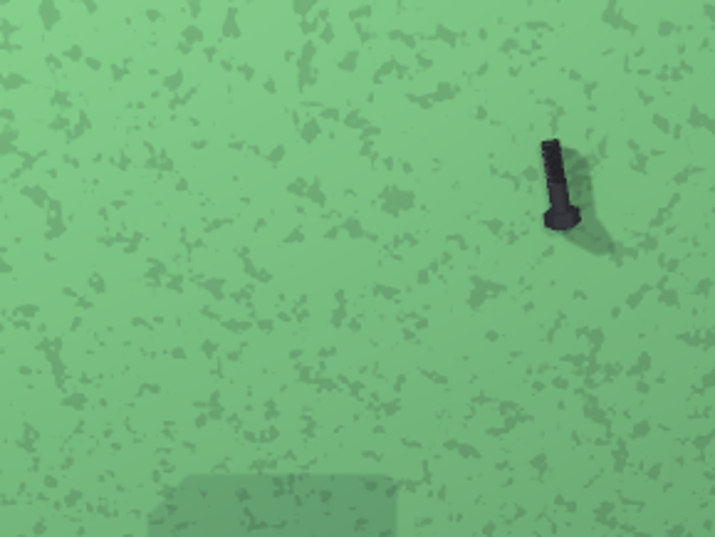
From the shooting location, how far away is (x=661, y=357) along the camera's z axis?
0.280 metres

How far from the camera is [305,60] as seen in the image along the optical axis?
26.4cm

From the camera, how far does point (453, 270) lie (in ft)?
0.916

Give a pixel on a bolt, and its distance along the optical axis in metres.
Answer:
[557, 189], 0.259 metres

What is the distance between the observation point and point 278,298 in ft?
0.947
